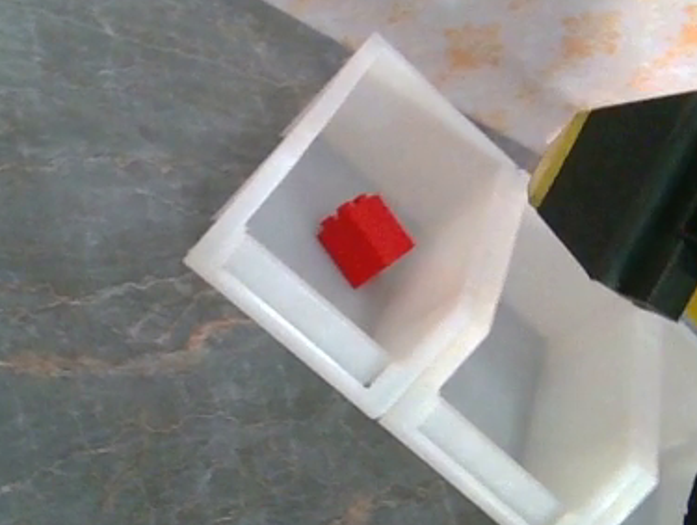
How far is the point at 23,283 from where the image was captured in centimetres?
30.4

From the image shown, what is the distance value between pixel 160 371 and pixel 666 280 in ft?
0.707

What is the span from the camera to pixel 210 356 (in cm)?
34.6

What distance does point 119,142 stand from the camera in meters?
0.372

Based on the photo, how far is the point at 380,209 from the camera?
41.9 centimetres

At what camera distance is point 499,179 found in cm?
43.0

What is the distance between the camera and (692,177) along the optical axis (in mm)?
203

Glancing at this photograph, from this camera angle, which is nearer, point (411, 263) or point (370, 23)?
point (411, 263)

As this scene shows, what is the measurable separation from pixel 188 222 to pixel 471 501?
21.4 centimetres

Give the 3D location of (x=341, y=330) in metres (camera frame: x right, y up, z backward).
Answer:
(-0.004, -0.032, -0.346)

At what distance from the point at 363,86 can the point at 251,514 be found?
24.9 centimetres

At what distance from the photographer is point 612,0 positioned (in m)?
0.567

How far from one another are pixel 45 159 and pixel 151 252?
67mm

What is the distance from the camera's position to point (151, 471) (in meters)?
0.301

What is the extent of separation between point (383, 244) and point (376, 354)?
0.263ft

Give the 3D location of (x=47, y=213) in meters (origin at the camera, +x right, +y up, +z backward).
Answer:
(-0.138, 0.023, -0.327)

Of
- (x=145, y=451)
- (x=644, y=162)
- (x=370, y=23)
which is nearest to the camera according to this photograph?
(x=644, y=162)

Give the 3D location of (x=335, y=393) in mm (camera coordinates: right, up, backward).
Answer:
(-7, -68, -382)

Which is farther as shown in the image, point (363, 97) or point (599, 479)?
point (363, 97)

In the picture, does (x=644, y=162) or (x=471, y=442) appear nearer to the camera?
(x=644, y=162)

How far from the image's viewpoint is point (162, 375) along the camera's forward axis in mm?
326

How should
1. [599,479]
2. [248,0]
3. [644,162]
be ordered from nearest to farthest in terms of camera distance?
[644,162] → [599,479] → [248,0]

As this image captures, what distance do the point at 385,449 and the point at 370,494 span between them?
27 millimetres
